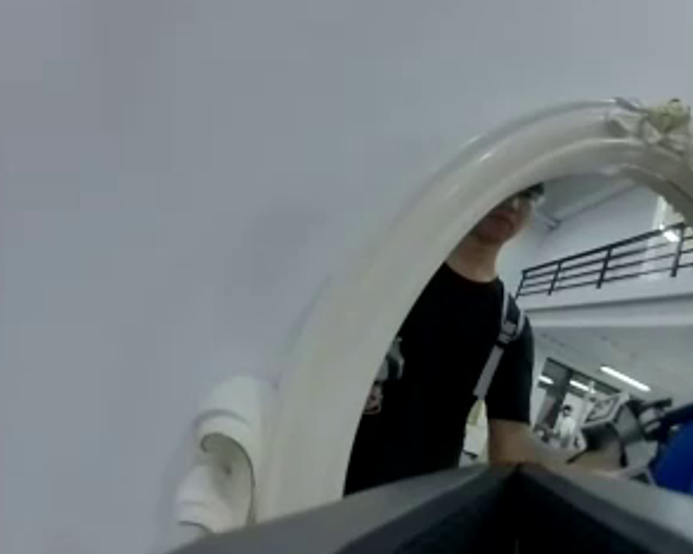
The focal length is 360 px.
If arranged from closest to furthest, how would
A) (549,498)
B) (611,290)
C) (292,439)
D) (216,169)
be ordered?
1. (549,498)
2. (292,439)
3. (216,169)
4. (611,290)

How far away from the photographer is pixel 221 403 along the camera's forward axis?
0.718 feet

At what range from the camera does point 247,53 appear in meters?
0.265

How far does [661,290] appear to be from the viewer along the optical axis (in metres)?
2.326

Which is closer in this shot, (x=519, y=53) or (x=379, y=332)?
(x=379, y=332)

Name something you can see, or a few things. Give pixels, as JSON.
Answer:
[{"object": "mirror", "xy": [521, 370]}]

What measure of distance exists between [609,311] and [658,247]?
0.867 m

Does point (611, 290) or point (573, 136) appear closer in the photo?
point (573, 136)

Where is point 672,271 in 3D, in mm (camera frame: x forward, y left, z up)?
(2319, -2906, 78)

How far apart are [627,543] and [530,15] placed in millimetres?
411

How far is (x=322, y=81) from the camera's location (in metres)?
0.263

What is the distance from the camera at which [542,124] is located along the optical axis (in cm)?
22.7

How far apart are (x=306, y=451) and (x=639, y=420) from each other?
14.38 inches

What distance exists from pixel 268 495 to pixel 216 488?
0.043 meters

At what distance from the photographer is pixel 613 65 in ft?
0.899

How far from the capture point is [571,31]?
0.907ft

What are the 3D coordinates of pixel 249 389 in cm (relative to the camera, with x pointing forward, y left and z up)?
(23.5, 6.3, -6.9)

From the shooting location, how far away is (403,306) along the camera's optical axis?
217mm
